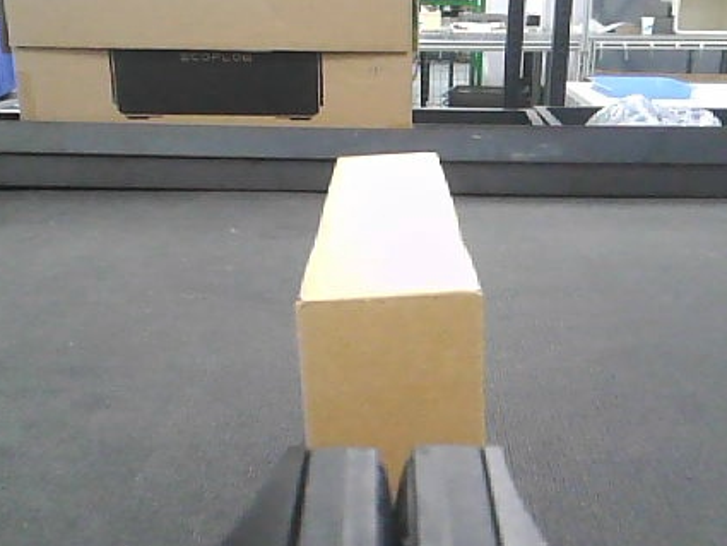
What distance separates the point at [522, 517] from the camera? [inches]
about 3.8 in

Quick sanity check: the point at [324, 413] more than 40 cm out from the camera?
no

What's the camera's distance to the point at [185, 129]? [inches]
about 37.8 in

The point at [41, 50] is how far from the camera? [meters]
about 0.996 m

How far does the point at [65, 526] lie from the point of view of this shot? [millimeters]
about 398 mm

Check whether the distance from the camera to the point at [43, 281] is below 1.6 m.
yes

